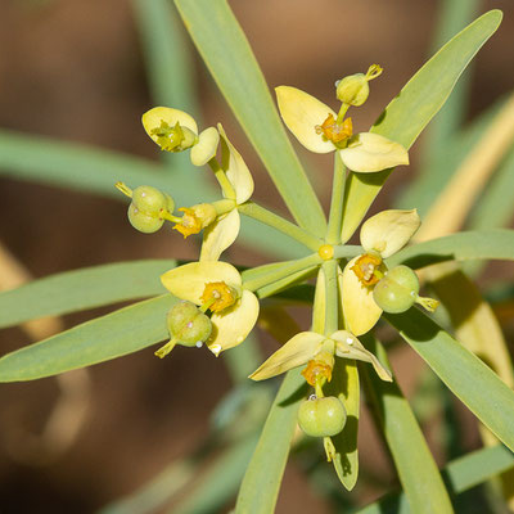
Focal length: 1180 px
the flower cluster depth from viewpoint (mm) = 113
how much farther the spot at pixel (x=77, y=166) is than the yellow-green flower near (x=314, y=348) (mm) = 63
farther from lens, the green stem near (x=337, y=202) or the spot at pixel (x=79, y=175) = spot at pixel (x=79, y=175)
